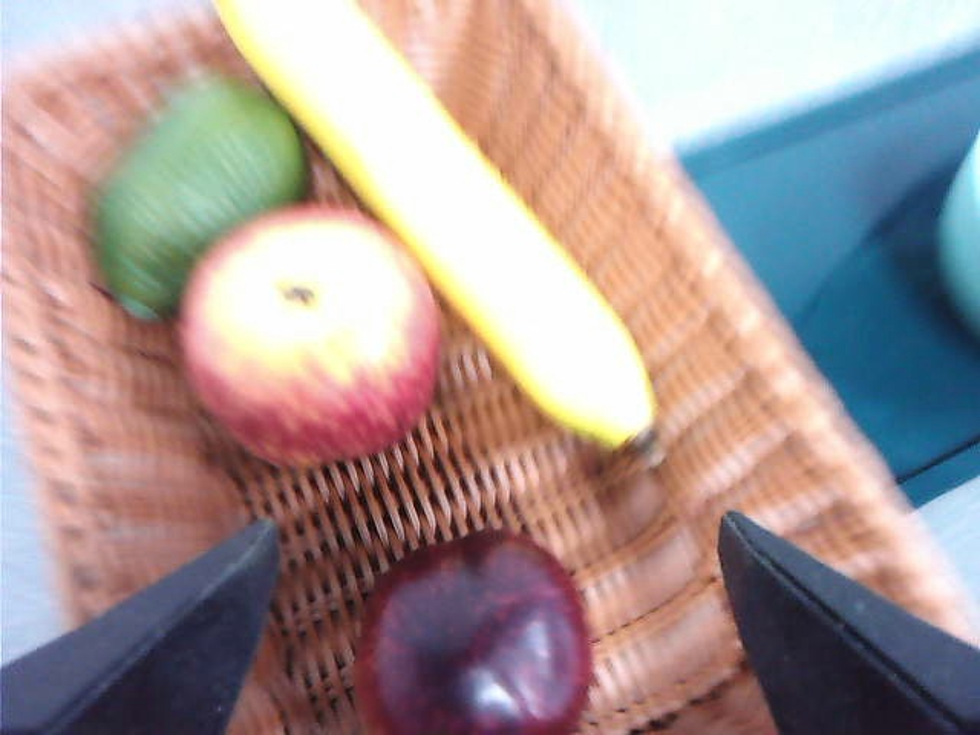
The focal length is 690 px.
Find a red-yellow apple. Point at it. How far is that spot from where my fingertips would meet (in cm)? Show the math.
Where the fingertips would meet: pixel (507, 535), depth ~ 12.3 cm
Red-yellow apple: pixel (310, 331), depth ~ 17.4 cm
Forward = object depth - fingertip depth = 17.4 - 12.3 = 5.1 cm
Right of the fingertips ~ -4.9 cm
Down from the fingertips ~ -3.9 cm
Total distance = sqrt(forward**2 + right**2 + down**2) = sqrt(5.1**2 + (-4.9)**2 + (-3.9)**2) = 8.1 cm
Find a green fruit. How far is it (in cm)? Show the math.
Position in the image: (196, 190)
Edge pixels: (99, 268), (280, 107)
Apparent span = sqrt((280 - 99)**2 + (268 - 107)**2) = 242 px
Real span ~ 7.5 cm
Depth = focal length * real span / apparent span = 690 * 7.5 / 242 = 21.4 cm
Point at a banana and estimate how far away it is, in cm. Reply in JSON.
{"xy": [446, 230], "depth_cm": 21.3}
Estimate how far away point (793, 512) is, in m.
0.19
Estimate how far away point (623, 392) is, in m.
0.20
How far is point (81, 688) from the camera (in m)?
0.07
